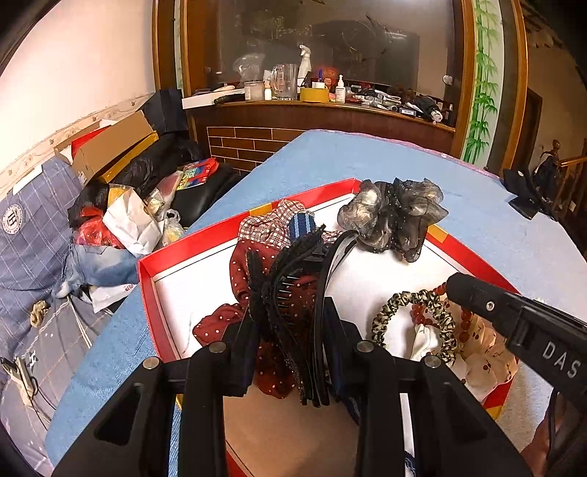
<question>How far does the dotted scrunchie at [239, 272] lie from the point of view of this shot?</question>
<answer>14 cm.</answer>
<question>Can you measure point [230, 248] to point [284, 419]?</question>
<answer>15 cm.</answer>
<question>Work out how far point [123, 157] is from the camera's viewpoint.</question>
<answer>65 cm.</answer>
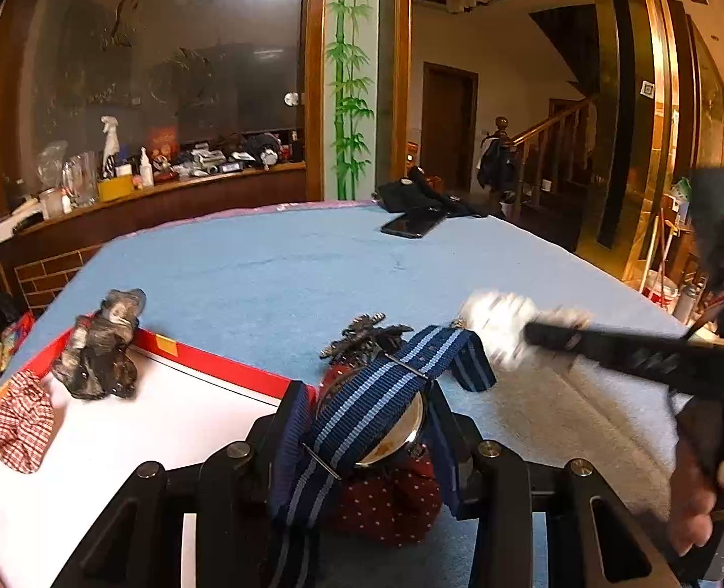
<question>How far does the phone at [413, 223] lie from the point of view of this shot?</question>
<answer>57 cm.</answer>
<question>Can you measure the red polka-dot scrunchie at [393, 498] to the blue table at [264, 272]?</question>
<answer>33 cm.</answer>
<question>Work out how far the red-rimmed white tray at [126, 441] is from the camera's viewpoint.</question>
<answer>15 cm.</answer>
